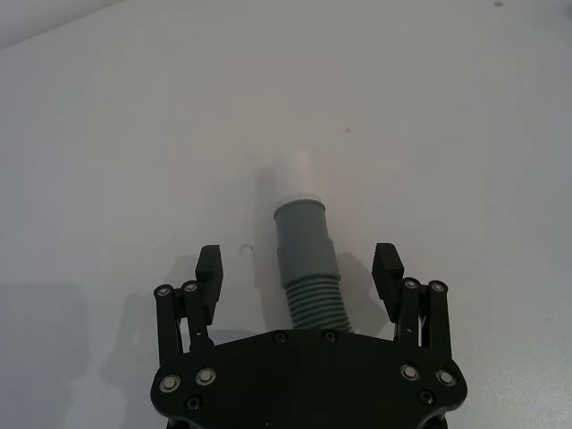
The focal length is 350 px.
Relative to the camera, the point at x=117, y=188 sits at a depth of 22.0 centimetres.
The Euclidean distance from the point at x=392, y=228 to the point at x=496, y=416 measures 9.4 centimetres.
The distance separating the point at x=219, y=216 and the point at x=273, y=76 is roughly 10.5 centimetres.
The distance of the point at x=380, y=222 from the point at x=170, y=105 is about 16.3 centimetres.
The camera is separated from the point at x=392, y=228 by 18.7 centimetres.
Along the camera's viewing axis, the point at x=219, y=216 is 20.6 centimetres out.
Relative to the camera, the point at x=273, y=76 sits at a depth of 23.8 centimetres.
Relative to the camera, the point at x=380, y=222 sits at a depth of 18.9 centimetres.
